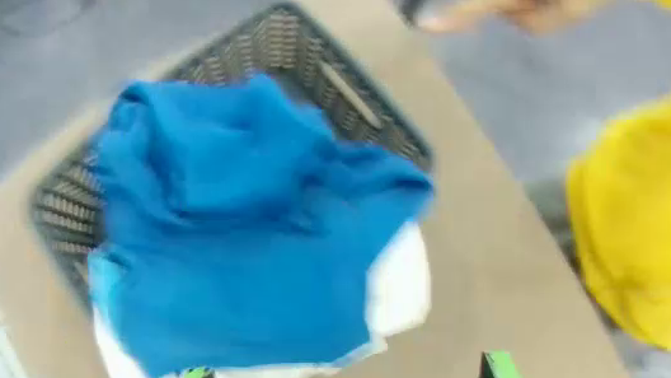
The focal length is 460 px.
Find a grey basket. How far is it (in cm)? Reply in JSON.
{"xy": [280, 43], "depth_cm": 43.3}
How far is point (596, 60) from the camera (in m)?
1.642
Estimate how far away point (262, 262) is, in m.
0.300
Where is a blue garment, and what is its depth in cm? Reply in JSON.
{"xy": [249, 222], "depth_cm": 30.3}
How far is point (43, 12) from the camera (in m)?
1.278
